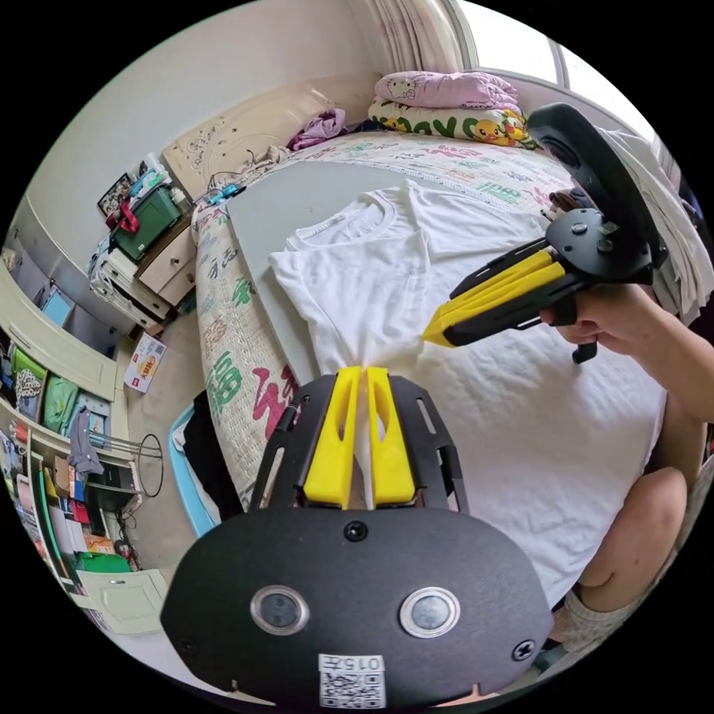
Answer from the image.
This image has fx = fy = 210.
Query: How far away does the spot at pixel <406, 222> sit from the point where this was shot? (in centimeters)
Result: 31.2 centimeters
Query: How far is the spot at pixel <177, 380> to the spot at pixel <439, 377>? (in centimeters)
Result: 147.4 centimeters
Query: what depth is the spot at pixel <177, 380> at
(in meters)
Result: 1.037 meters
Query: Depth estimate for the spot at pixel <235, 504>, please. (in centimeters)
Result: 37.3 centimeters
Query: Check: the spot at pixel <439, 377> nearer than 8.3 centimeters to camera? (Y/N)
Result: N
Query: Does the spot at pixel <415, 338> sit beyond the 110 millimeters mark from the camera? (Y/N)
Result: Y
